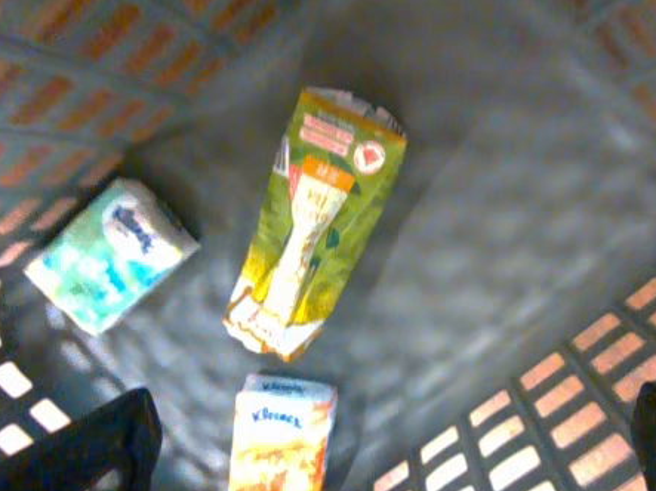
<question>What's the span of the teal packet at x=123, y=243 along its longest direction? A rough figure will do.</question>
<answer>about 0.08 m</answer>
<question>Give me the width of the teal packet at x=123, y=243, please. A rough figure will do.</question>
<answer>about 0.05 m</answer>
